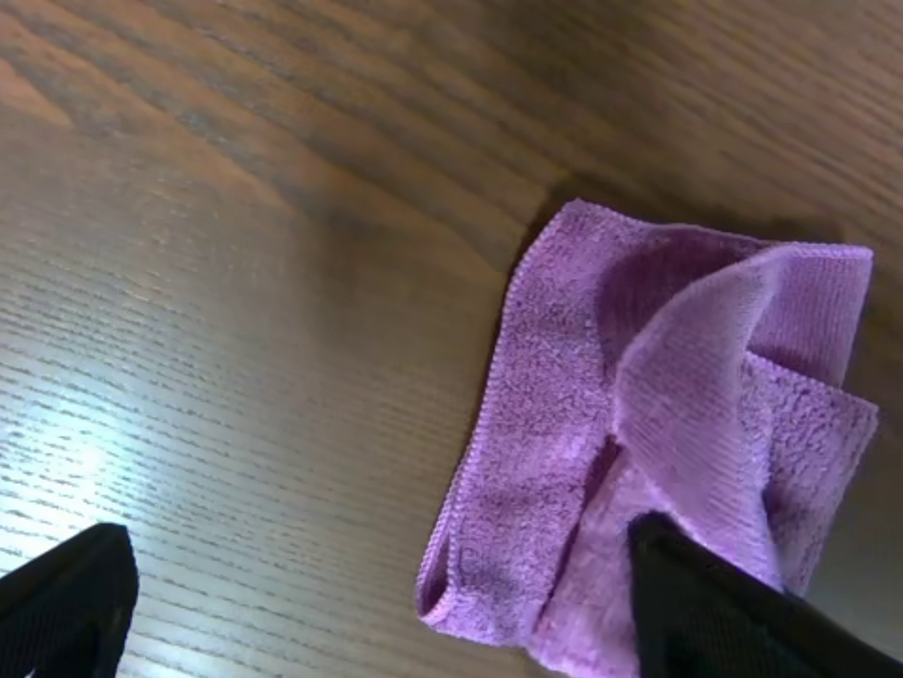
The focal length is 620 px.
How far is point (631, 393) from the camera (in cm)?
21.3
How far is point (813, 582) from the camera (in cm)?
26.0
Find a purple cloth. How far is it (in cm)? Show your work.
Position in the image: (665, 406)
Endpoints: (487, 389), (840, 500)
Apparent span = √((840 - 487)² + (500 - 389)²) = 370 px
True span ≈ 13.8 cm
Distance = focal length × true span / apparent span = 620 × 13.8 / 370 = 23.1 cm
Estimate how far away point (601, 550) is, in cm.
21.7
